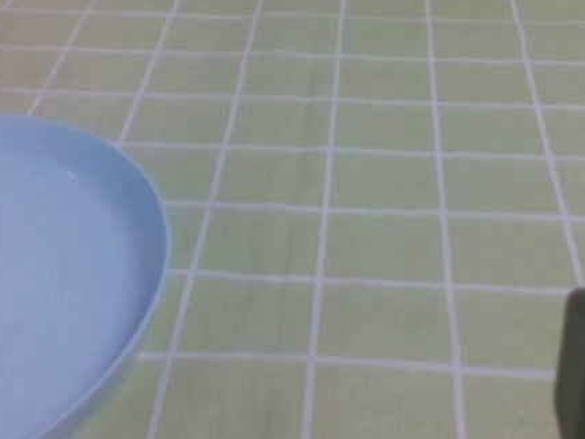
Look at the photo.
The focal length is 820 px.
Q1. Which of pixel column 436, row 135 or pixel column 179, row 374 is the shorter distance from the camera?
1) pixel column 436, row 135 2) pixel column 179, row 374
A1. 2

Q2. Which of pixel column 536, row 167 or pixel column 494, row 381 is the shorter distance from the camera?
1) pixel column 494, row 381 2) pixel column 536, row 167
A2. 1

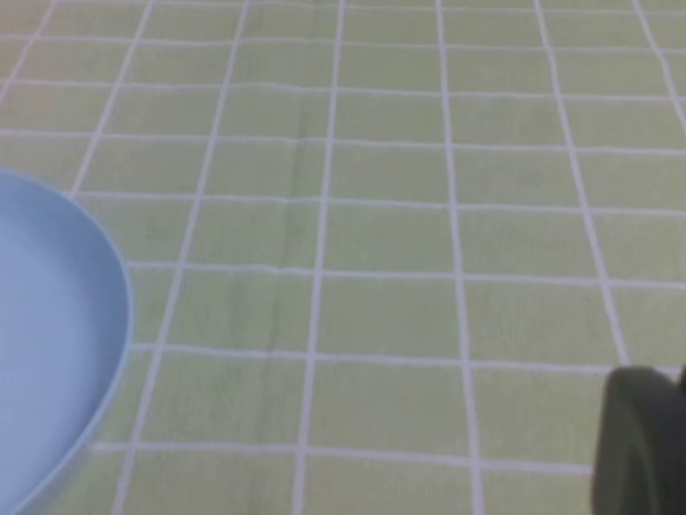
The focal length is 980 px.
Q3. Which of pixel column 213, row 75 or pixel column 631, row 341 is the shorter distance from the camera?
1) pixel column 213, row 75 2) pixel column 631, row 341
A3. 2

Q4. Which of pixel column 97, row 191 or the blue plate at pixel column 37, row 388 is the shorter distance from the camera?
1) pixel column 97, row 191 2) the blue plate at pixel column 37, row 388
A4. 2

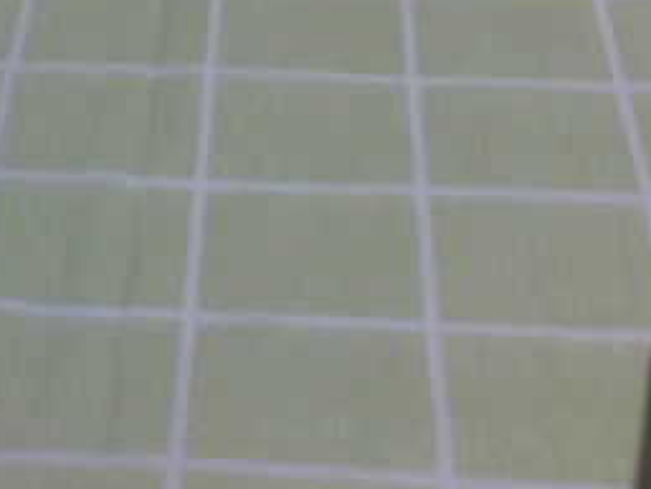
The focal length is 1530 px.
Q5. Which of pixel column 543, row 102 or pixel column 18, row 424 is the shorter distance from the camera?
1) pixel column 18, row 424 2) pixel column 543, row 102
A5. 1

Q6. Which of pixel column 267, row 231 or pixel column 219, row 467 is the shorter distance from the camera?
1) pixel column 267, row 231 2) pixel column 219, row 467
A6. 2

